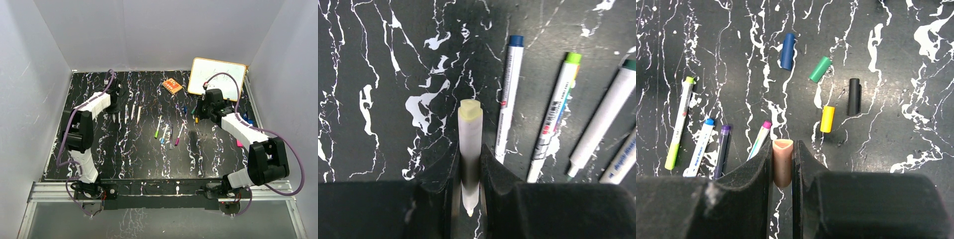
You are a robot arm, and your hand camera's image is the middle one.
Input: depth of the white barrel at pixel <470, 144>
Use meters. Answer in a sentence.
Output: In this image, the depth of the white barrel at pixel <470, 144> is roughly 0.115 meters.
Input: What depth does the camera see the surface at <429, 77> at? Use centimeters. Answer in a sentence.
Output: The z-distance from the camera to the surface at <429, 77> is 16.7 centimeters.
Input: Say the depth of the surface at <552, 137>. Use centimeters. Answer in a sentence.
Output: From the viewpoint of this photo, the surface at <552, 137> is 17.4 centimeters away.
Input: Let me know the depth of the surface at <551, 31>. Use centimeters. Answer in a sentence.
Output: The surface at <551, 31> sits 14.2 centimeters from the camera.
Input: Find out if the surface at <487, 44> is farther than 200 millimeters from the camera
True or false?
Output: False
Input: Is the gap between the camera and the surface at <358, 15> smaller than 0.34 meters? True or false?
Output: True
